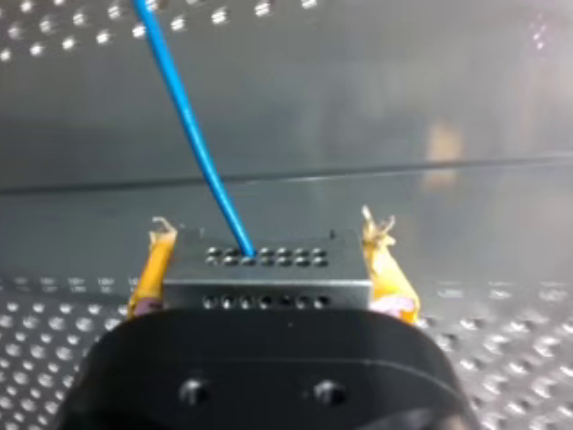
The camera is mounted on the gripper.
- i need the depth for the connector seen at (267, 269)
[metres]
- 0.108 m from the camera.
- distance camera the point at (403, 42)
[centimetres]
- Its depth is about 21.0 cm.
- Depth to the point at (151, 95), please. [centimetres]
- Around 25.0 cm.
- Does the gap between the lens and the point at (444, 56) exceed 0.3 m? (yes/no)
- No
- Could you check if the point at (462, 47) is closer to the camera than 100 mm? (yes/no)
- No
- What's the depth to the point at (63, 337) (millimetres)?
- Close to 315 mm.
